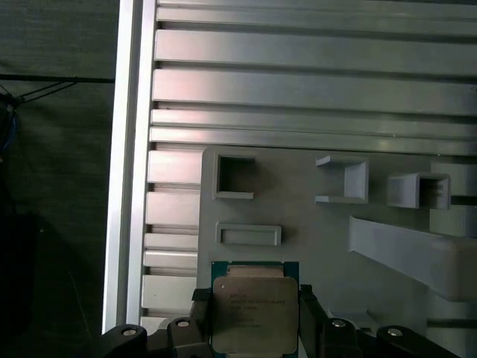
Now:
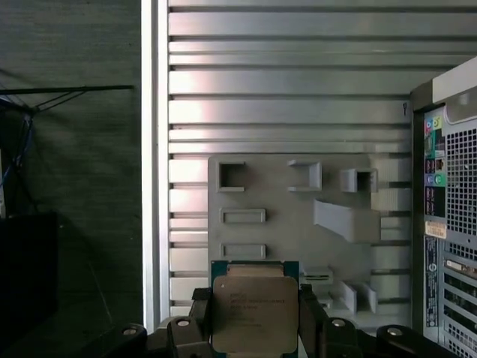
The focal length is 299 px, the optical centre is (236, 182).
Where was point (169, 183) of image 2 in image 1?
[148, 183]
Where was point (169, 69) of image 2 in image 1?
[157, 27]
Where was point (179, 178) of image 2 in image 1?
[162, 176]
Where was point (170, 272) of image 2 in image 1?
[142, 309]
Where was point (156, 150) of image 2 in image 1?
[132, 136]
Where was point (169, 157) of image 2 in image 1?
[150, 147]
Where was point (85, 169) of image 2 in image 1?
[72, 168]
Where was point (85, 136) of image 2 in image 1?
[74, 133]
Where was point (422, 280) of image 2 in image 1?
out of view
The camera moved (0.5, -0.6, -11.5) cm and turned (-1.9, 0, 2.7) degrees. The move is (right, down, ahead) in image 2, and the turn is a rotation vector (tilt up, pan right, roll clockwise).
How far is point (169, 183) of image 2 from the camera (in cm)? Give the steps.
In image 1: (148, 183)
Lens distortion: small
Corrected for the turn = (148, 183) rotated by (1.9, 0, -2.7) degrees = (148, 177)
Parallax in x = 148 - 169 = -21 px
Pixels from centre = 148 - 236 = -88 px
Depth = (focal length * move right - pixels from centre * move ahead) / parallax = (299 * 0.5 - (-88) * (-11.5)) / (-21) = (149.5 - 1012) / (-21) = -862.5 / (-21) = 41.1 cm
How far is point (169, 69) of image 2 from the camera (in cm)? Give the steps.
In image 1: (157, 27)
Lens distortion: small
Corrected for the turn = (157, 27) rotated by (1.9, 0, -2.7) degrees = (148, 18)
Parallax in y = 18 - 69 = -51 px
Pixels from centre = 18 - 182 = -164 px
Depth = (focal length * move down - pixels from centre * move ahead) / parallax = (299 * (-0.6) - (-164) * (-11.5)) / (-51) = (-179.4 - 1886) / (-51) = -2065.4 / (-51) = 40.5 cm
